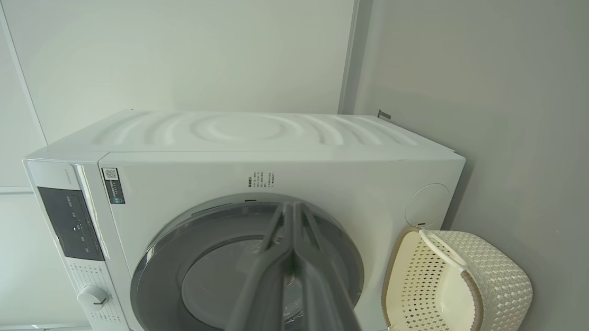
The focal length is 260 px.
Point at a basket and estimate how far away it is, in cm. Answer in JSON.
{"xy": [456, 287], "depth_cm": 54.3}
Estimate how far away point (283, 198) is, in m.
0.448
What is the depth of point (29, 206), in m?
0.945
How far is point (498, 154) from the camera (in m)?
0.470
